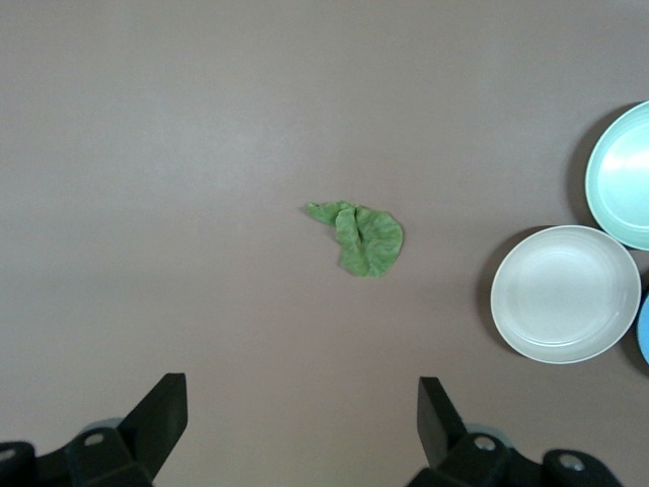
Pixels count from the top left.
estimated depth of the point at (486, 169):
543 millimetres
the point at (541, 367) camera range:
580 millimetres
Euclidean distance the point at (486, 169) to the point at (541, 367):
305 millimetres
camera-to-point at (450, 281) distance:
572 millimetres
the point at (569, 423) distance from viewpoint:
590 millimetres
